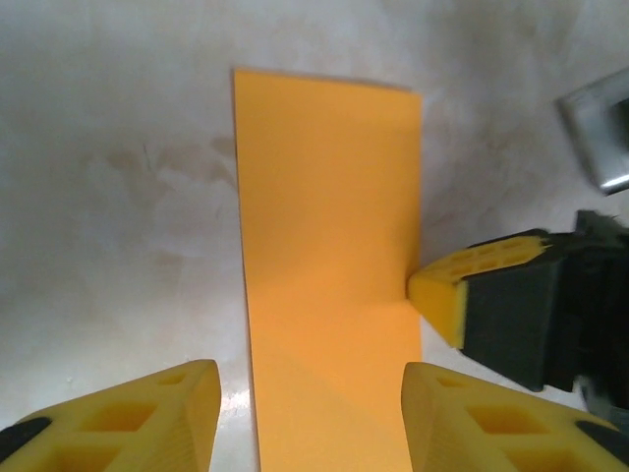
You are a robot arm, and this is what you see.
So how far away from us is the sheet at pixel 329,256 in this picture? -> 173 mm.
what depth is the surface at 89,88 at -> 121 mm.
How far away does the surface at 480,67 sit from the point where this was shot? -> 227 mm.
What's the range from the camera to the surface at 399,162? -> 195 mm.
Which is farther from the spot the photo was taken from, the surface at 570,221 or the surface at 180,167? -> The surface at 570,221.
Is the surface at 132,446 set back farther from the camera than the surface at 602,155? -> No.
